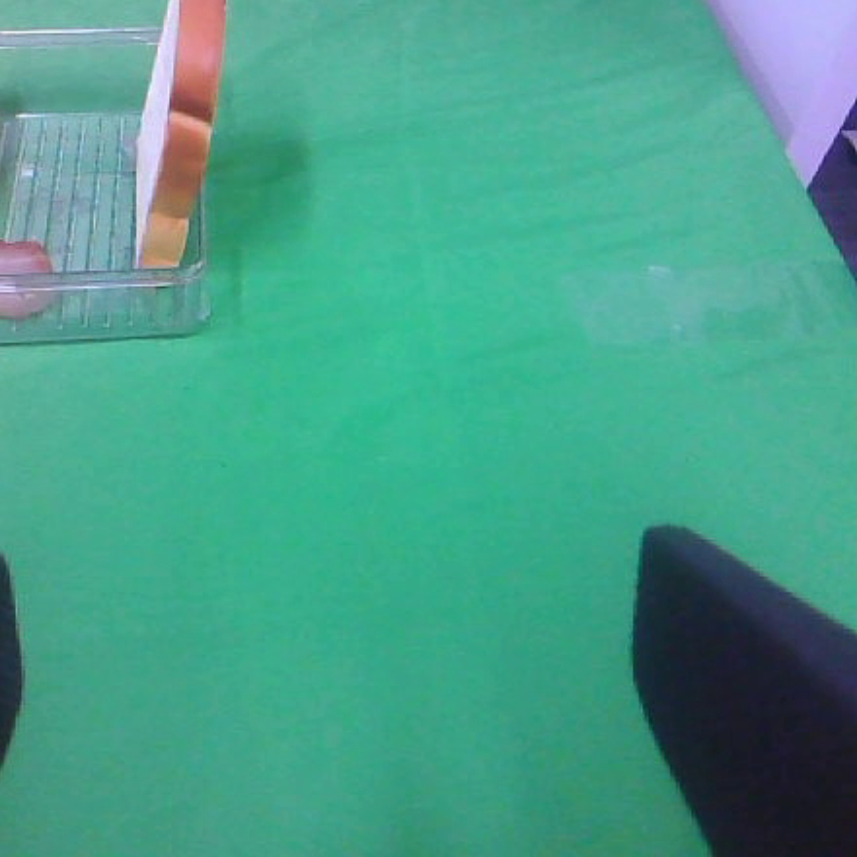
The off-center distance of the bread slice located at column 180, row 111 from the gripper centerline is 4.8 centimeters left.
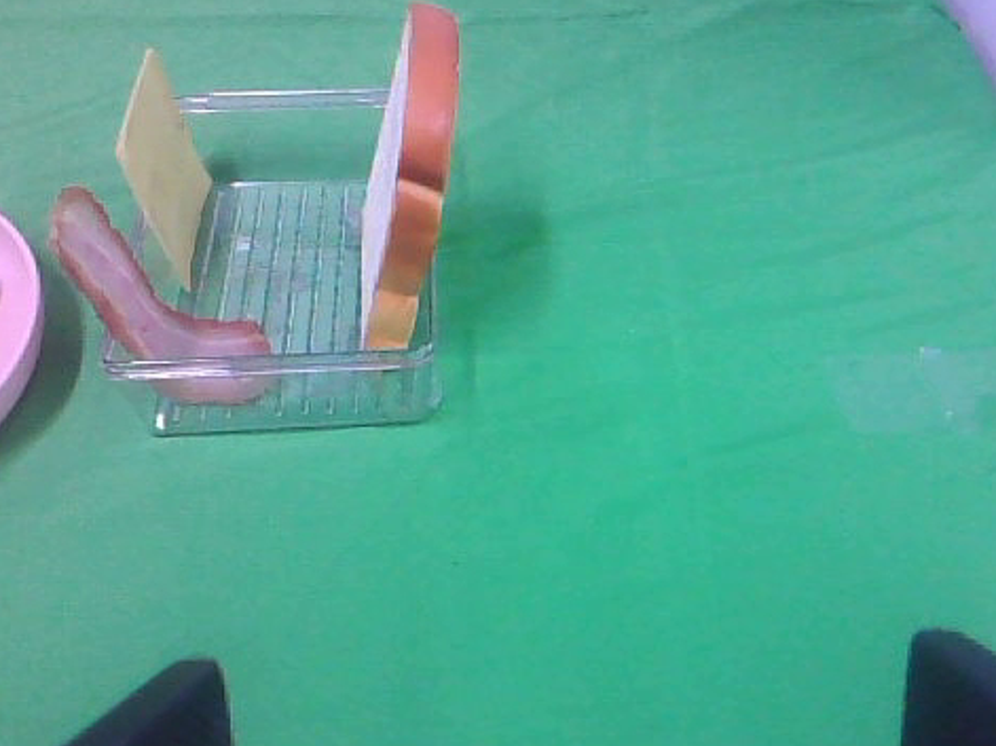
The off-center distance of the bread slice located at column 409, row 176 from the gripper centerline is 4.7 centimeters left.
